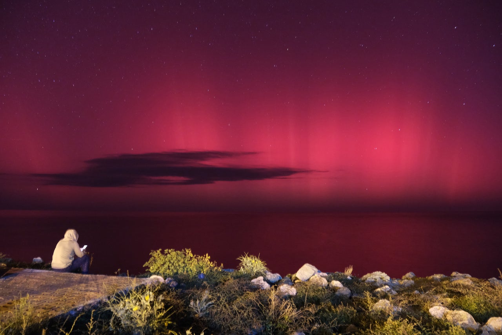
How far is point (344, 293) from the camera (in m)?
7.109
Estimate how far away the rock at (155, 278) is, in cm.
650.4
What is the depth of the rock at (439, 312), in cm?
570.7
